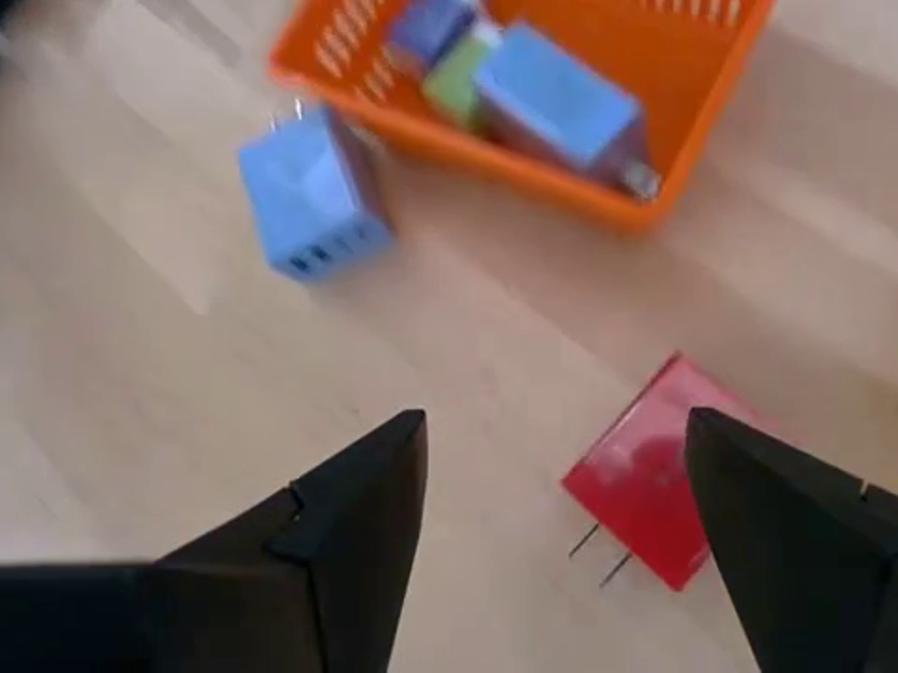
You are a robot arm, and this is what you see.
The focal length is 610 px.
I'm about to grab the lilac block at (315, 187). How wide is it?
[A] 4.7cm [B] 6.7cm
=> [A]
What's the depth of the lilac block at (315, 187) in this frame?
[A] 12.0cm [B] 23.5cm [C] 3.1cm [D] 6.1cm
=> [B]
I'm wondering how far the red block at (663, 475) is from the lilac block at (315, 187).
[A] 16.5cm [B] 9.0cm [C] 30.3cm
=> [A]
